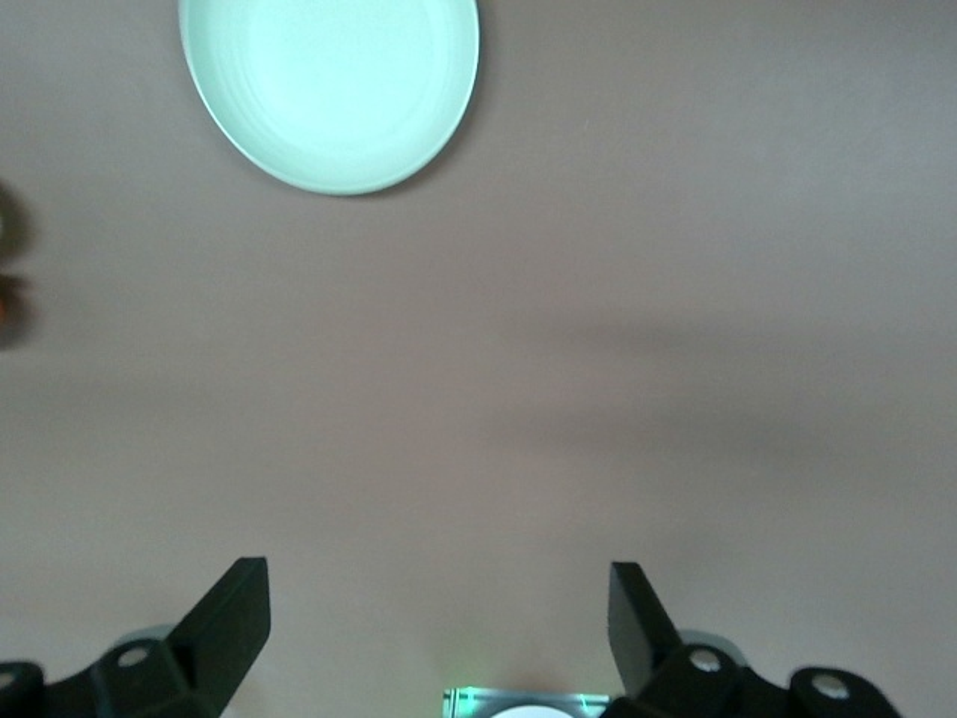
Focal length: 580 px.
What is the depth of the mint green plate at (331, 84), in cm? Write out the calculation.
Physical span ≈ 21.4 cm
Edge pixels: (201, 97), (471, 97)
Apparent span = 471 - 201 = 270 px
Distance = focal length × physical span / apparent span = 580 × 21.4 / 270 = 46.0 cm
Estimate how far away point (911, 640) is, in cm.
65.1
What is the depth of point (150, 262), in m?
0.516
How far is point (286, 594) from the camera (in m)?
0.621
